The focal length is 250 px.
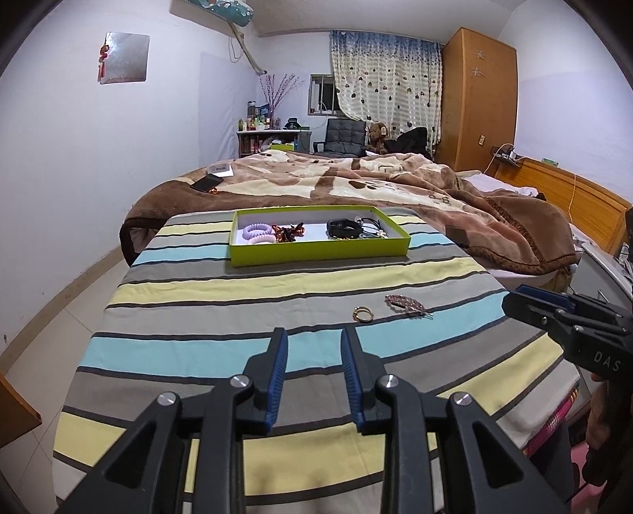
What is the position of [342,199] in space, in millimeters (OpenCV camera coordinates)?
(89, -202, 842)

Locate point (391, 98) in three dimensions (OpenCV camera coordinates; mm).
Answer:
(838, -1783, 2246)

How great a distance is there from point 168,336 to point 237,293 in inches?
3.86

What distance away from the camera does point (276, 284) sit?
0.994 feet

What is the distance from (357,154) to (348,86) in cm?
88.4

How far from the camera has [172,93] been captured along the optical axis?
133.9 cm

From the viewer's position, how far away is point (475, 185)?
4.535 ft

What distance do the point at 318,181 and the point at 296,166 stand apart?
0.272 metres

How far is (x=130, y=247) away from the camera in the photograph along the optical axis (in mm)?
807

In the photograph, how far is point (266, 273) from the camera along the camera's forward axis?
322 millimetres

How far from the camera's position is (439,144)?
224.0 centimetres

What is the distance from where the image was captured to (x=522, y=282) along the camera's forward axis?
1.836 feet

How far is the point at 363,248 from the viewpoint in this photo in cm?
36.4

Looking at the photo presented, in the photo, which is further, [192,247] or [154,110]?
[154,110]

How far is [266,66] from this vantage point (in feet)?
7.696

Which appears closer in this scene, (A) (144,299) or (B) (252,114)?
(A) (144,299)

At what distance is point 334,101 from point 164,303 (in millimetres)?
2943

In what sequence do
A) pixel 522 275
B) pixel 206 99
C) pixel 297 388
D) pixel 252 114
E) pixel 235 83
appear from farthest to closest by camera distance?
pixel 252 114, pixel 235 83, pixel 206 99, pixel 522 275, pixel 297 388

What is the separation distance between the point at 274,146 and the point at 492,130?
2137mm

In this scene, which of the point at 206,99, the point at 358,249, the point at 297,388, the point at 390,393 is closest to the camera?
the point at 390,393

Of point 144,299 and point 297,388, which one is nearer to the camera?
point 297,388

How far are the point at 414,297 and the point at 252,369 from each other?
0.846ft

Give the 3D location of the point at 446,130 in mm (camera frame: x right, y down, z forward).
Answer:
(1289, -1270, 1962)
